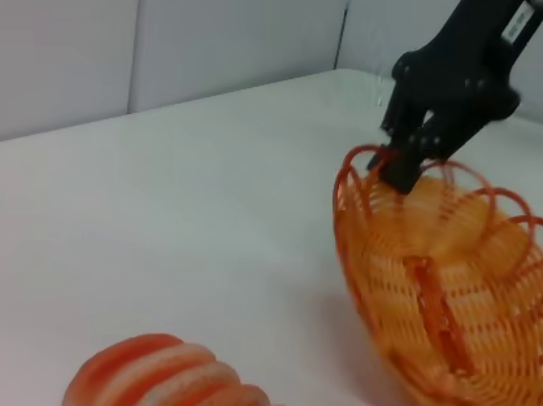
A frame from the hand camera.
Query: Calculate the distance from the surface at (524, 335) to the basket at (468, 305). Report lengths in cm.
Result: 3.1 cm
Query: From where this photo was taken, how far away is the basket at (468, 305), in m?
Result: 0.395 m
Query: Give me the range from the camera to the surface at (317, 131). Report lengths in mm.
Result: 703 mm
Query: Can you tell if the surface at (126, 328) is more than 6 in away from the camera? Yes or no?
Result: yes
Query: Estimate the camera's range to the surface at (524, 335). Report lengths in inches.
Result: 14.8 in
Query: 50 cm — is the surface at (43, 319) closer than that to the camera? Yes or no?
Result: yes
